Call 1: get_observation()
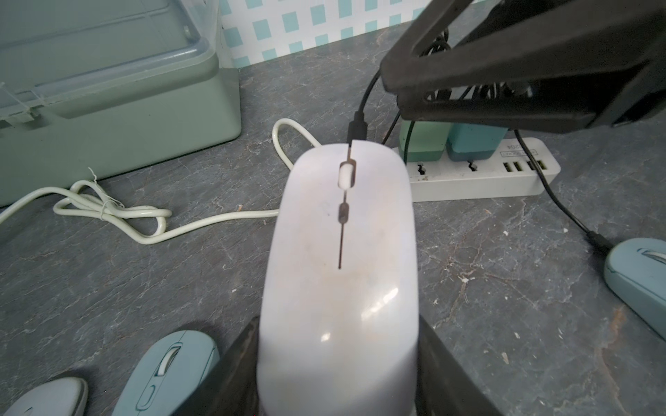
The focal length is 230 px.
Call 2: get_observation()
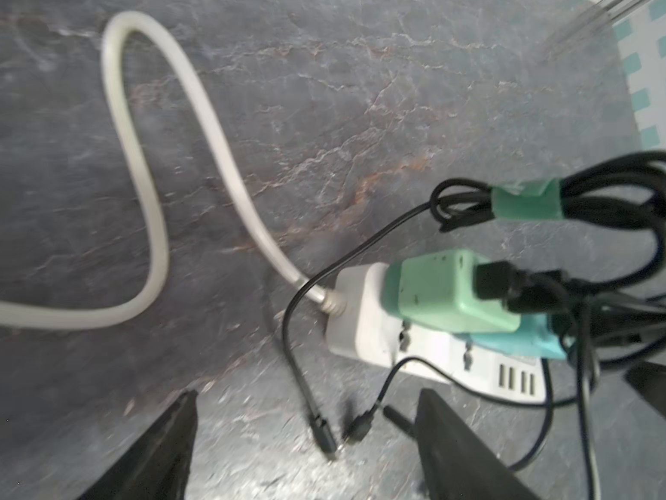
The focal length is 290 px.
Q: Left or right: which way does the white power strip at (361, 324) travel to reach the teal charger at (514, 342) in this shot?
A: right
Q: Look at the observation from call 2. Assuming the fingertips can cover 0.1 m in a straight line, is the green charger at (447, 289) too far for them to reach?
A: no
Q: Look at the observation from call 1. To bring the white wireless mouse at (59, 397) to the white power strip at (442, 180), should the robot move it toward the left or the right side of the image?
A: right
